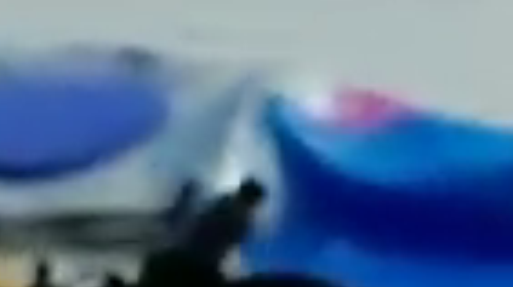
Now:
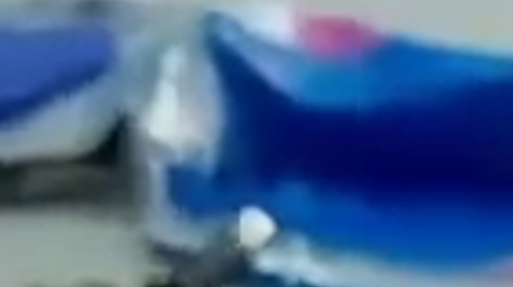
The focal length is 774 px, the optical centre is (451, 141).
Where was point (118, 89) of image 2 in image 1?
[175, 149]
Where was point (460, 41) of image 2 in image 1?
[470, 113]
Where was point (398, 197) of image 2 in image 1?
[425, 257]
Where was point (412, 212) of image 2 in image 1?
[438, 269]
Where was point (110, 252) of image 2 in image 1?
out of view
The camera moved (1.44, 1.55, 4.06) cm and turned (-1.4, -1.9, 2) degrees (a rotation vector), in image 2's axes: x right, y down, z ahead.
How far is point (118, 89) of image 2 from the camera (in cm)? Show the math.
In image 1: (175, 149)
Lens distortion: too large to triangulate
Depth ≈ 23.6 cm
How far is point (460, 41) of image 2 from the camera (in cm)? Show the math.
In image 1: (470, 113)
Lens distortion: small
Corrected for the turn = (470, 113) rotated by (1.4, 1.9, -2) degrees = (494, 93)
Disparity in y = 93 - 41 = 52 px
Pixels from centre = 93 - 141 = -48 px
Depth = (focal length · move down - pixels from centre · move ahead) / disparity = (774 · 1.55 - (-48) · 4.06) / 52 = (1199.7 - (-194.88)) / 52 = 1394.58 / 52 = 26.8 cm
